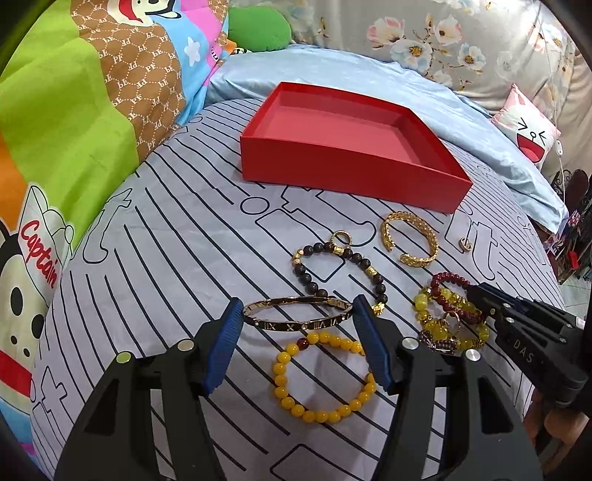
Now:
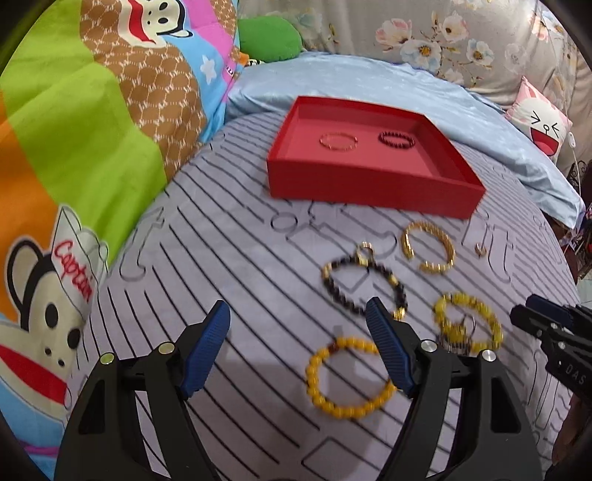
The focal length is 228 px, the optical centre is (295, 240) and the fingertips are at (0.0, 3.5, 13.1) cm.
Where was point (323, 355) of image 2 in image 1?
[292, 352]
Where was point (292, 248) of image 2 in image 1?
[261, 233]
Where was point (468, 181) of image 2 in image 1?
[454, 174]
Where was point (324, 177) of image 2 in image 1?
[300, 159]
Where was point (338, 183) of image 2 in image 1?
[314, 166]
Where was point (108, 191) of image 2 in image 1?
[78, 169]
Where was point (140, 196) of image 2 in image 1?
[109, 176]
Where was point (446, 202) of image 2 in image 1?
[430, 194]
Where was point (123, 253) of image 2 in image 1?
[87, 235]
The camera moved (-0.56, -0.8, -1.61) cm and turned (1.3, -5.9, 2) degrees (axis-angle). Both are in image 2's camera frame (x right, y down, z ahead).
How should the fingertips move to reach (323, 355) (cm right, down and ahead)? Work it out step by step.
In image 1: (292, 352)
Lens distortion: too large to triangulate
Depth ~ 14.2 cm
Right of the camera ~ 1.9 cm
Down from the camera ~ 7.9 cm
From the fingertips = (right, down, depth) - fingertips = (1.9, 7.9, 14.2) - (0.0, 3.5, 13.1) = (1.9, 4.4, 1.1) cm
Would closing now pinch that exact spot? no
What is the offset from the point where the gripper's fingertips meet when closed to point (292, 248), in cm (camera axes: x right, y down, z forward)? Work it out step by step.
In image 1: (261, 233)
Lens distortion: small
Corrected for the turn = (261, 233) rotated by (-1.3, 5.9, -2) degrees = (285, 239)
Disparity in y = 239 - 248 = -9 px, too small to triangulate
Depth ~ 20.0 cm
Right of the camera = (x - centre x) * depth / focal length = (292 - 295) * 20.0 / 228 = -0.3 cm
Down from the camera = (y - centre y) * depth / focal length = (248 - 240) * 20.0 / 228 = 0.7 cm
From the fingertips = (right, down, depth) - fingertips = (-0.3, 0.7, 20.0) - (0.0, 3.5, 13.1) = (-0.3, -2.8, 6.9) cm
Would closing now pinch that exact spot? no
